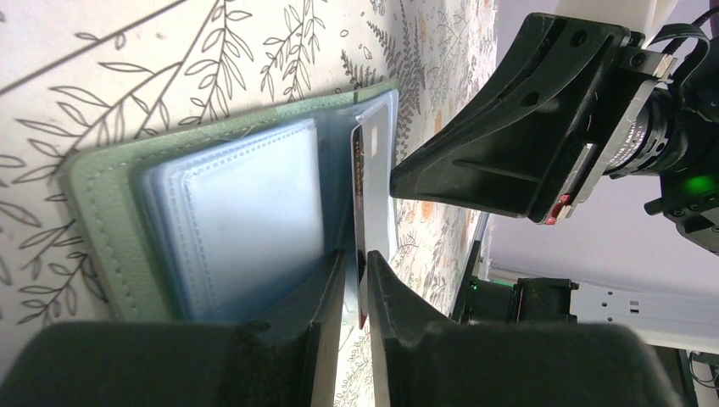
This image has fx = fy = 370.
**Which side of the open wallet at <110, 212>, right or left in the camera view, faces away from the card at <373, 178>?**
left

**Which side of the image has the open wallet at <110, 212> in it, right or left?**
left

**If the card at <373, 178> were moved to exactly where the open wallet at <110, 212> is, would it look smaller in the photo?**
no

